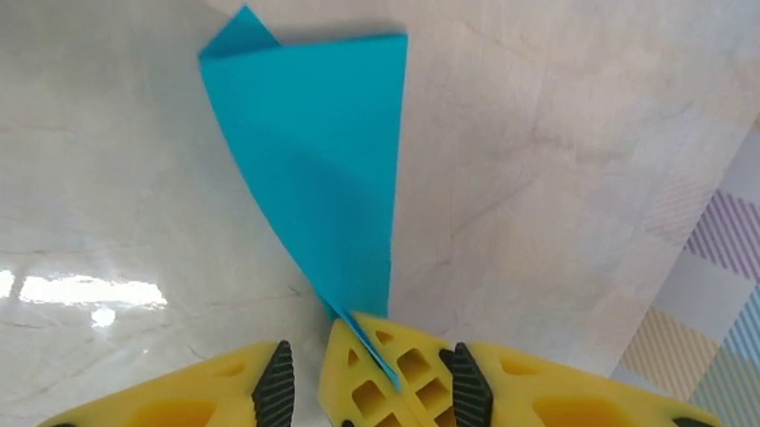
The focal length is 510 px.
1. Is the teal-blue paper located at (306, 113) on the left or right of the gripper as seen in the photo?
Left.
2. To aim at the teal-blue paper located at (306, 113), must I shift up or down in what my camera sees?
Go up to aim at the teal-blue paper located at (306, 113).
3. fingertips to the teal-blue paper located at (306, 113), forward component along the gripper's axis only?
The teal-blue paper located at (306, 113) is 3.8 inches ahead.
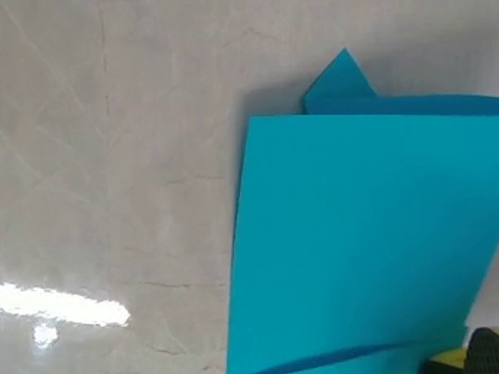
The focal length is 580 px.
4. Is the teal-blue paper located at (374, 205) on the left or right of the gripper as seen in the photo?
Right.
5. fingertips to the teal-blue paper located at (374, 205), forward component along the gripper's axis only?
The teal-blue paper located at (374, 205) is 3.4 inches ahead.
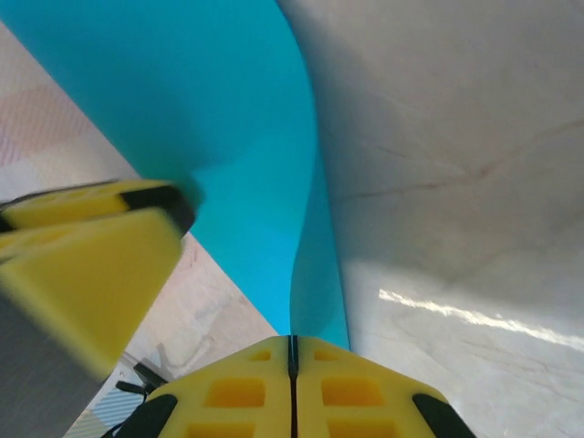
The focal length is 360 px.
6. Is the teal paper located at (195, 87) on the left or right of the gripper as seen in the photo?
Left.
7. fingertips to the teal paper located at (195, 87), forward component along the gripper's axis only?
The teal paper located at (195, 87) is 1.7 inches ahead.
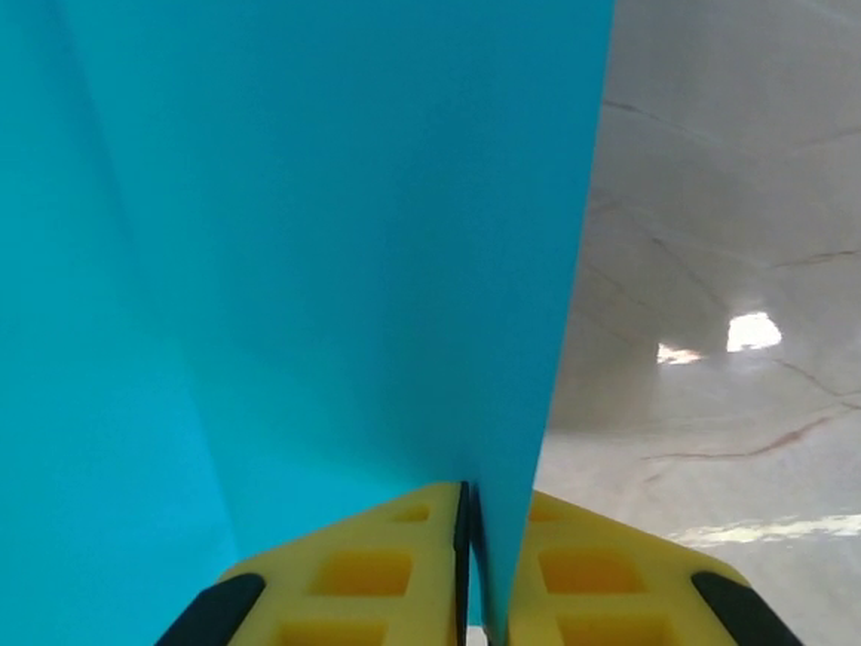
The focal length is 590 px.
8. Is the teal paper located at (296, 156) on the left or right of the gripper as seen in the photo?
Left.
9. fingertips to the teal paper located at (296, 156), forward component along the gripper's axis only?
The teal paper located at (296, 156) is 0.7 inches ahead.
